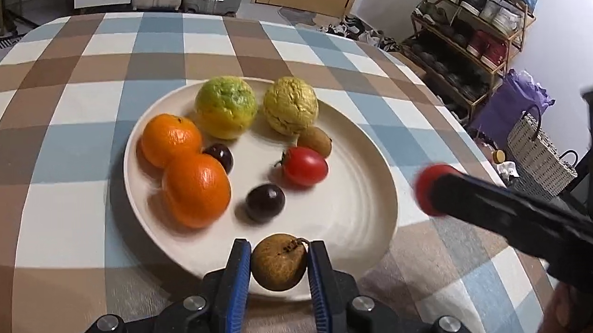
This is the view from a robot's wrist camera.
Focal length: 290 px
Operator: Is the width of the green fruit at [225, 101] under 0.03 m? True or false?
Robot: False
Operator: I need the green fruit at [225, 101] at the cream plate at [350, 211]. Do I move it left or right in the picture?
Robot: Right
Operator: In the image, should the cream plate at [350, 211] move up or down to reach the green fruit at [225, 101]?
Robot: Up
